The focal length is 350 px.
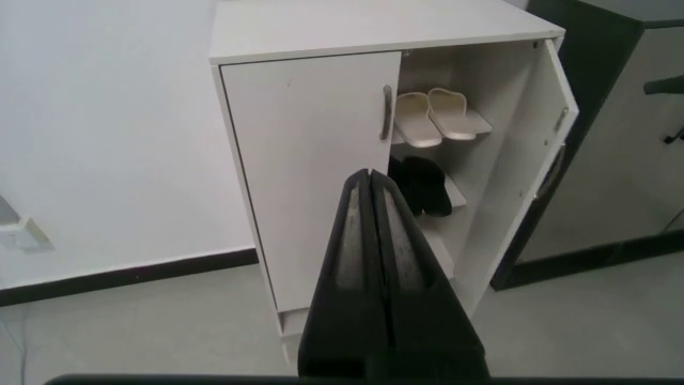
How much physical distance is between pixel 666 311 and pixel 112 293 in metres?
1.624

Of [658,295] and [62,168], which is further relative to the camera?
[658,295]

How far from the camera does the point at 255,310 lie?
38.20 inches

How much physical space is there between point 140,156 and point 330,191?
0.460 m

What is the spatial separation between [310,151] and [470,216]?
45.4 cm

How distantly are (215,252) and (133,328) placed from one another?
285mm

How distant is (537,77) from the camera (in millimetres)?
539

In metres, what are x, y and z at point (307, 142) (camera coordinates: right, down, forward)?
(-0.049, -0.078, 0.512)

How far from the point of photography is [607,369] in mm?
895

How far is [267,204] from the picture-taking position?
574mm

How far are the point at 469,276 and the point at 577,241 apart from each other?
38.3 cm

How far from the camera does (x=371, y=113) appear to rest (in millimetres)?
508

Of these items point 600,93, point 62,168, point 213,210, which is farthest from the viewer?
point 213,210

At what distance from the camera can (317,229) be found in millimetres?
649

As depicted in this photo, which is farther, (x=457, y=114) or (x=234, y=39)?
(x=457, y=114)

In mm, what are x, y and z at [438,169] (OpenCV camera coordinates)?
(237, -64, 844)

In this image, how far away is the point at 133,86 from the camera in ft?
2.174

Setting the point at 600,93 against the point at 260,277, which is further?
the point at 260,277

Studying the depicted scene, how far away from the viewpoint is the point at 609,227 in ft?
3.211

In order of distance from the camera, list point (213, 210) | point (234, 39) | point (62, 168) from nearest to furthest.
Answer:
point (234, 39) → point (62, 168) → point (213, 210)

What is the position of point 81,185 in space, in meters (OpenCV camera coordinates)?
(-0.581, -0.023, 0.775)

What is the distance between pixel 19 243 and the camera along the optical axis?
0.815 m

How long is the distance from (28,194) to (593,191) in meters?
1.284
